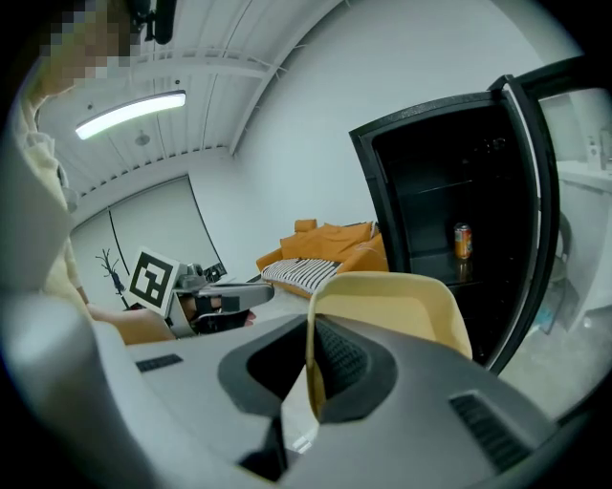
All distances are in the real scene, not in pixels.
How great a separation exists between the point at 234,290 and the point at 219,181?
306.3 centimetres

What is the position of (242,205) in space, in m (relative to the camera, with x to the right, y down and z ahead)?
(-1.324, -0.715, 2.607)

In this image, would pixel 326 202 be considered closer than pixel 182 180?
Yes

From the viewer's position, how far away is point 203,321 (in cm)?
15.1

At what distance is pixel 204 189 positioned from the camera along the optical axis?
225.0cm

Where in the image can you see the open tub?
(401,305)

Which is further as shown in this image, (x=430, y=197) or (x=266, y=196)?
(x=266, y=196)

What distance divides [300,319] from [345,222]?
141.7 centimetres

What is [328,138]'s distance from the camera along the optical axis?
3.946 ft

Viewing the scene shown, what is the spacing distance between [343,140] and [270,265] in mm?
1771

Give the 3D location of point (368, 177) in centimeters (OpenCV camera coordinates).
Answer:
(12.2, -13.7, 27.5)

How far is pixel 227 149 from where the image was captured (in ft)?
8.282

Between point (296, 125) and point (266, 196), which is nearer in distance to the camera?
point (296, 125)

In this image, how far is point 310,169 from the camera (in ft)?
4.923

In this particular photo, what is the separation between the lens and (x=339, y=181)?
1310mm

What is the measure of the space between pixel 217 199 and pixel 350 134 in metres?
2.857

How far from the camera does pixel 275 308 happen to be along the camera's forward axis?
1.566 metres

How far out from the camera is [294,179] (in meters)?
1.722
